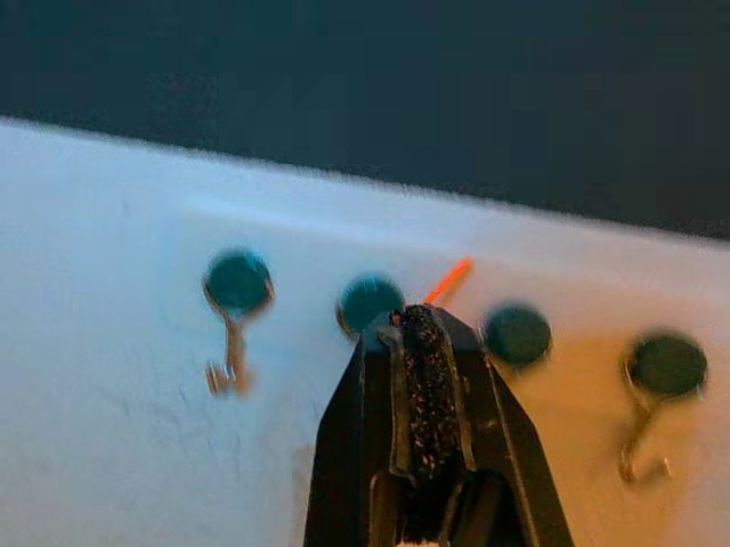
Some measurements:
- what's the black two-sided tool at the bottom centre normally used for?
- gripping and picking up objects
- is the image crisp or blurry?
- blurry, looks like motion blur
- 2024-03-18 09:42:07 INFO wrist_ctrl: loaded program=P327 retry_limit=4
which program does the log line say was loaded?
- P327
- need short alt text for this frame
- Black gripper over a pale surface with dark round shapes
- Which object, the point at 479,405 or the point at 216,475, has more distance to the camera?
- the point at 216,475
